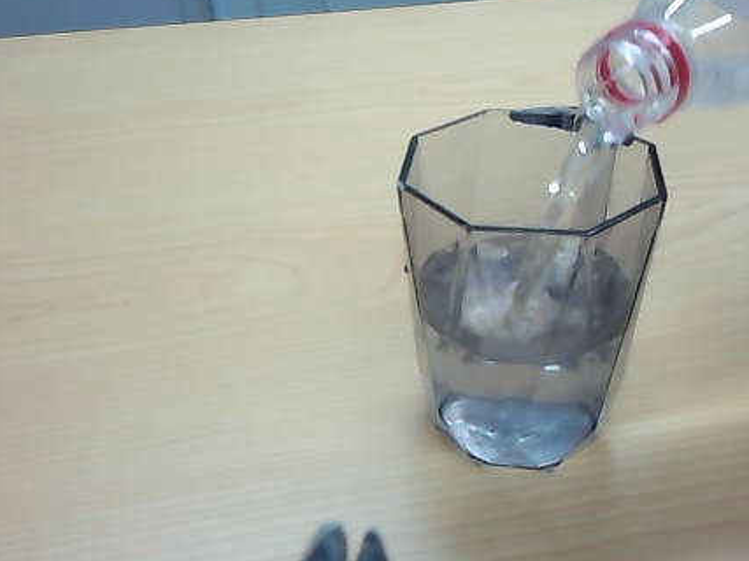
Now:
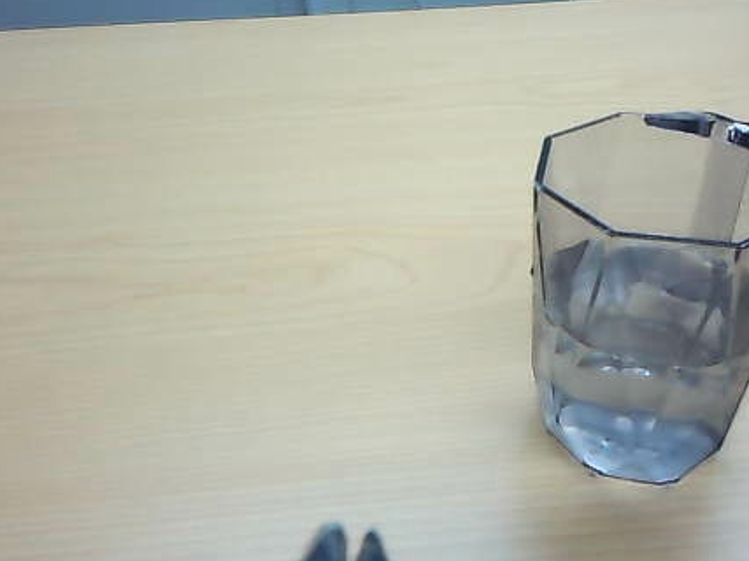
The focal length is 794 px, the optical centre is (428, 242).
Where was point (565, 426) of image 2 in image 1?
[450, 420]
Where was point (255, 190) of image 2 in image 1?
[144, 202]
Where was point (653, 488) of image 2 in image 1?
[536, 473]
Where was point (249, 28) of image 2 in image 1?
[141, 37]
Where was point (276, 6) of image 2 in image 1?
[180, 12]
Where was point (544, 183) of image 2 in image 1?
[408, 182]
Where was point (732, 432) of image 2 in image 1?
[605, 413]
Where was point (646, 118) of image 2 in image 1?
[511, 114]
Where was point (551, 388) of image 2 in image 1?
[433, 384]
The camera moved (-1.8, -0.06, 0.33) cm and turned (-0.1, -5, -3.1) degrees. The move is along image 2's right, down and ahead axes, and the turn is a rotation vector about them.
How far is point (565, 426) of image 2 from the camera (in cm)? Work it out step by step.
In image 1: (450, 420)
Lens distortion: small
Corrected for the turn = (450, 420) rotated by (0.1, 5, 3.1) degrees = (510, 422)
Shift in x = 510 - 565 = -55 px
Pixels from centre = 510 - 428 = 82 px
Depth = (focal length * move right - pixels from centre * move ahead) / shift = (794 * (-1.8) - 82 * 0.33) / (-55) = (-1429.2 - 27.06) / (-55) = -1456.26 / (-55) = 26.5 cm
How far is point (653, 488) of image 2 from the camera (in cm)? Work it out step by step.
In image 1: (536, 473)
Lens distortion: small
Corrected for the turn = (536, 473) rotated by (0.1, 5, 3.1) degrees = (595, 482)
Shift in x = 595 - 653 = -58 px
Pixels from centre = 595 - 428 = 167 px
Depth = (focal length * move right - pixels from centre * move ahead) / shift = (794 * (-1.8) - 167 * 0.33) / (-58) = (-1429.2 - 55.11) / (-58) = -1484.31 / (-58) = 25.6 cm
